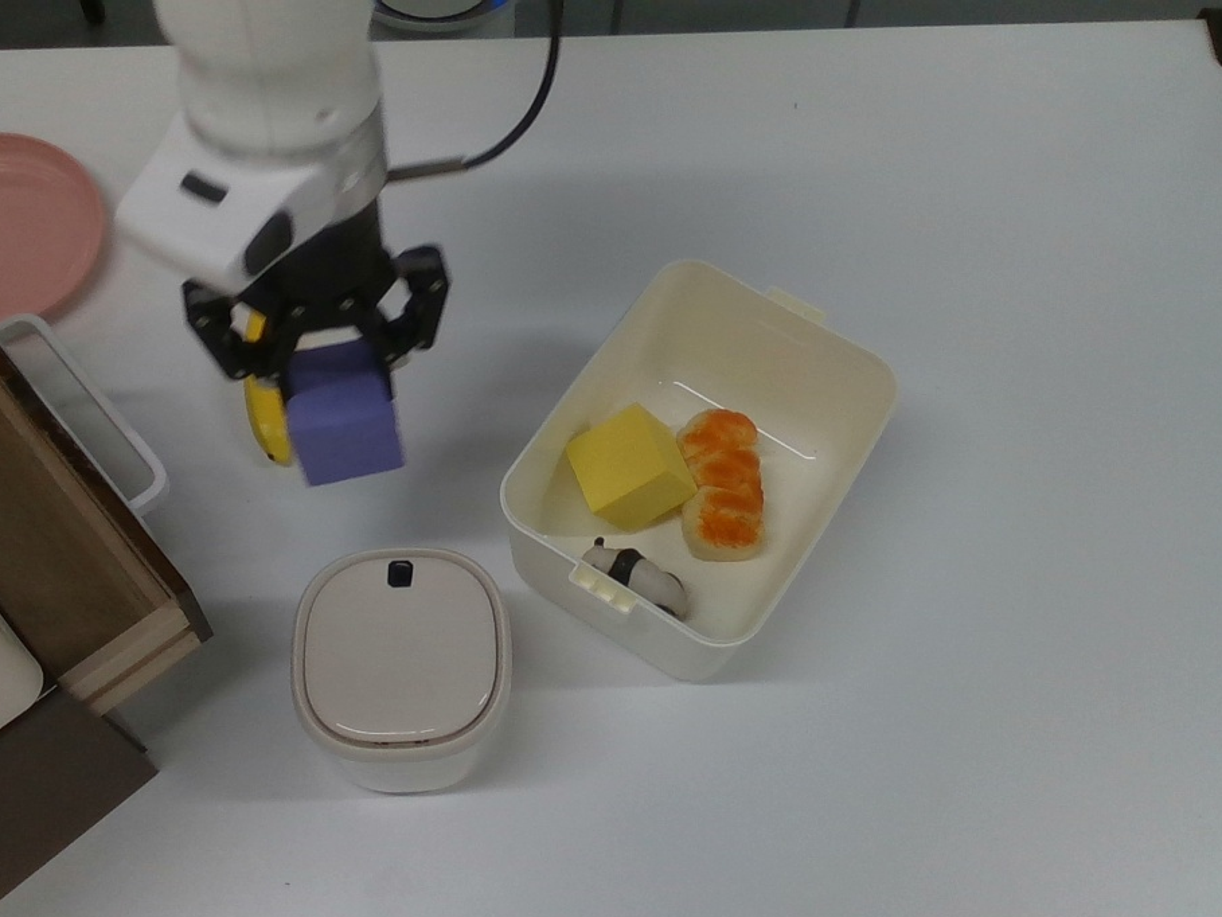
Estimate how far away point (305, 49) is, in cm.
46.4
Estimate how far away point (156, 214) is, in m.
0.509
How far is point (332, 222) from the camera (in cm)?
56.2
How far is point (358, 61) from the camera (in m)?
0.497
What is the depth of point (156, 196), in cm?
51.2
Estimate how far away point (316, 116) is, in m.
0.495
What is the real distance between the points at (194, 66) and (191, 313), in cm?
16.2
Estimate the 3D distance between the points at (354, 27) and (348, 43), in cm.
0.7
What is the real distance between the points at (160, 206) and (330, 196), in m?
0.072
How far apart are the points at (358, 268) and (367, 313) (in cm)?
5.5
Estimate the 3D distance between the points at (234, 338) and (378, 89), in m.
0.194
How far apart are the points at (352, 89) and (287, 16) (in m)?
0.055
